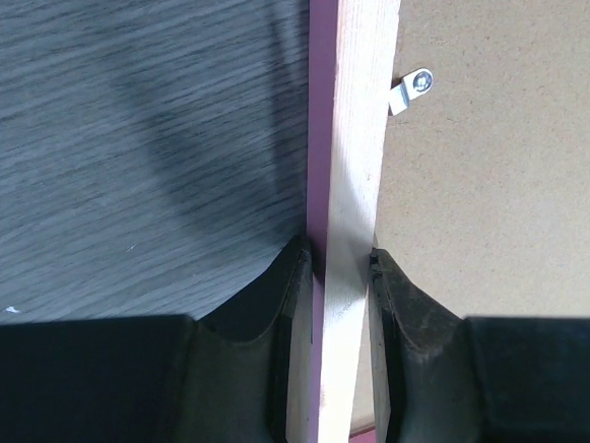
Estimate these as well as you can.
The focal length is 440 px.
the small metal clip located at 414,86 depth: 13.3 centimetres
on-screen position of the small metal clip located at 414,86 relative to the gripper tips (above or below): above
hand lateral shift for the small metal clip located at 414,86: right 2.2 centimetres
